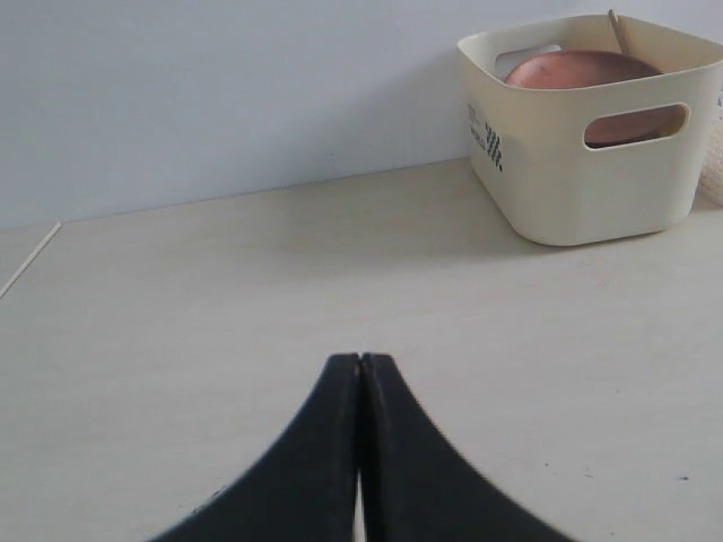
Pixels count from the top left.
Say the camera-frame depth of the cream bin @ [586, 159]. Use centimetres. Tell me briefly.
Somewhere near 42.8 cm.

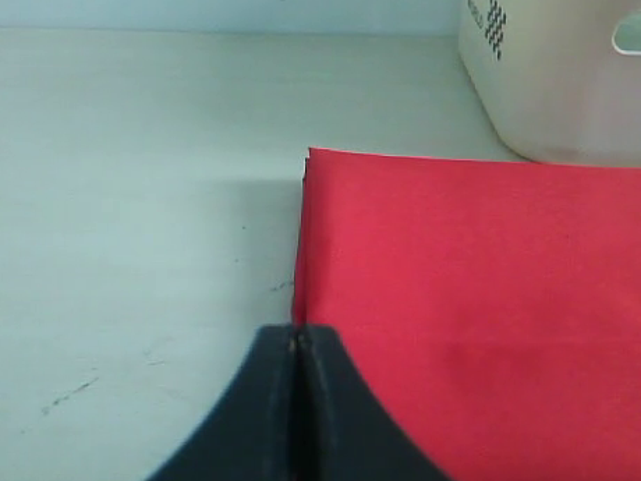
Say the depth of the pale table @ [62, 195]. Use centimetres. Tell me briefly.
Somewhere near 42.6 cm.

